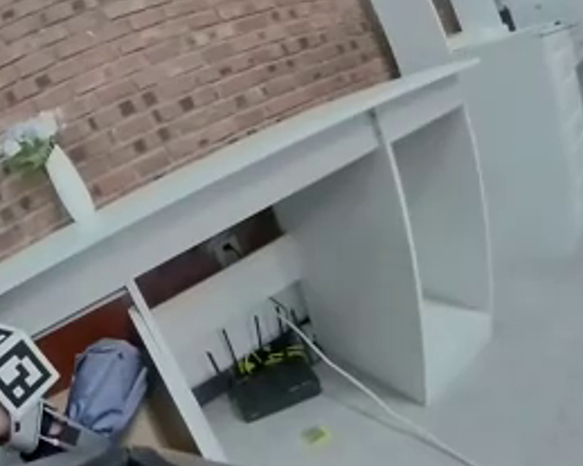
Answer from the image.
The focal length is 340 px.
What depth would a depth sensor at the camera report for the point at column 104, row 383? 0.326 m
how far away is the spot at column 388, row 7 from the spot at column 37, row 136 1.378 m
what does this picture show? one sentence A tilted view of a white desk against a brick-patterned wall, with a black multi-antenna router underneath and a vase of flowers on top.
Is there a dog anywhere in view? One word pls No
I'm wondering how far the point at column 104, row 383 is from the spot at column 262, row 214. 0.823 m
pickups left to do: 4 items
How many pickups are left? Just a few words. 4 items left
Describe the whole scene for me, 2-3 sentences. A white desk or counter with open space underneath stands against a brick-patterned wall, seen at a tilt. A black router with several antennas sits under it near a white cable and a small yellow item, and a white vase of flowers stands on top. On the left there's a blue-grey bag and part of a black-and-white square marker.
From where this photo was taken, how far away is the spot at column 388, row 7? 1.356 m
